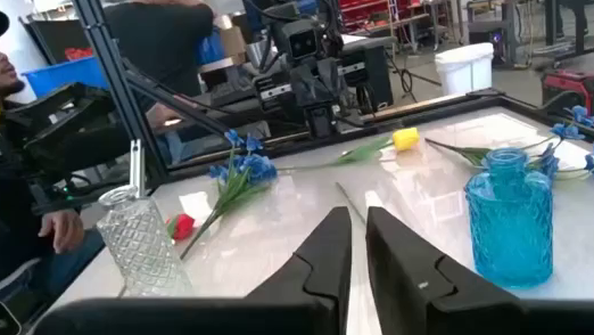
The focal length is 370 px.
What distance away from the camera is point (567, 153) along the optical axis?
471mm

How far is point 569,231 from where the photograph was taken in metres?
0.333

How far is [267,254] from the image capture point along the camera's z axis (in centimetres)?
44.2

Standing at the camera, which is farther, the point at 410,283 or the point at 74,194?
the point at 74,194

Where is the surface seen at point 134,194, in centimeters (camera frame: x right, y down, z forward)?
(-15.4, 2.6, 36.3)

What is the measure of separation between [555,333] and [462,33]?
519.4 centimetres

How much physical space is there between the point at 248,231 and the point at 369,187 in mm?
183

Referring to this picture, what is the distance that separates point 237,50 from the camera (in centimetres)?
285.0

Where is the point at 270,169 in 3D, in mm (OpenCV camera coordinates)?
(-46, 3, 659)

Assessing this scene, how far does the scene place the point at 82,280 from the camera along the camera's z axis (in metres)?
0.499

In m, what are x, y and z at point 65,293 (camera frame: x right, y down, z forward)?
(-0.288, 0.157, 0.480)

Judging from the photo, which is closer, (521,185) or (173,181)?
(521,185)

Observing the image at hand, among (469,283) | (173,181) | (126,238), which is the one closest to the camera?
(469,283)

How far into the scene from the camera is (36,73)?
8.020 feet

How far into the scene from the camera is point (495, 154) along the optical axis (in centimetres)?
28.6

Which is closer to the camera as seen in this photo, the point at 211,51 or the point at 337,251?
the point at 337,251

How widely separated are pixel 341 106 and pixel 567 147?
45.5 cm

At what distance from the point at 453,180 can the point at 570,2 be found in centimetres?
468.9

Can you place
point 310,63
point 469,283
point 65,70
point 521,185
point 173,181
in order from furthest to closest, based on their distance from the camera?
point 65,70 → point 173,181 → point 310,63 → point 521,185 → point 469,283

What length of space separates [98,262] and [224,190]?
0.201 meters

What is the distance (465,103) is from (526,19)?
4432 millimetres

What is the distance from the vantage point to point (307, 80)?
1.863 ft

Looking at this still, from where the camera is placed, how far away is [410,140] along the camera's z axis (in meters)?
0.613
